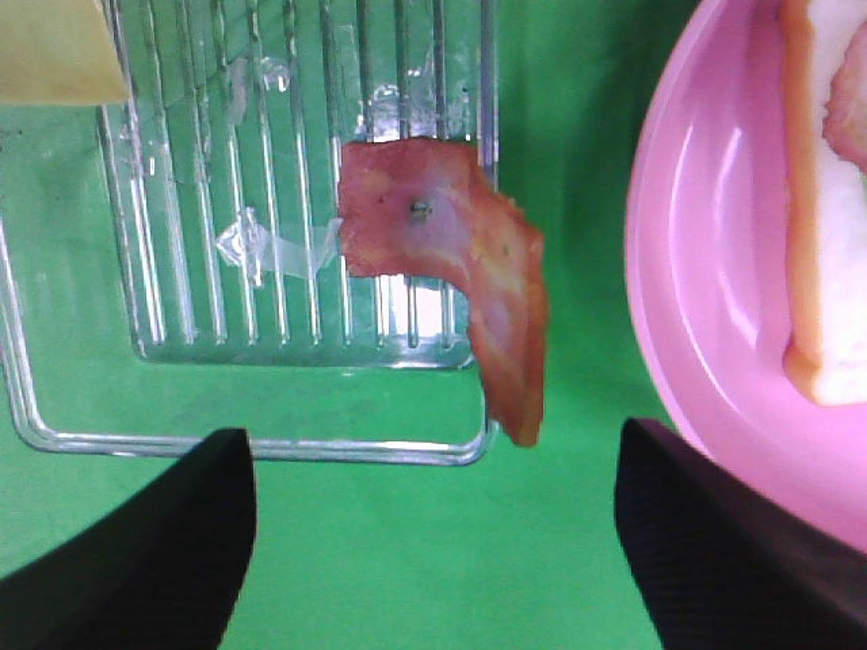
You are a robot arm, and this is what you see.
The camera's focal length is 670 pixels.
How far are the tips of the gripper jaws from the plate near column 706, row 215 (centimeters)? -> My estimate: 11.7 cm.
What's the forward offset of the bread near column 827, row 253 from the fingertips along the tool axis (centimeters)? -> The bread near column 827, row 253 is 6.4 cm ahead.
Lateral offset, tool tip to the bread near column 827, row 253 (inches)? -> I'd say 4.1 in right.
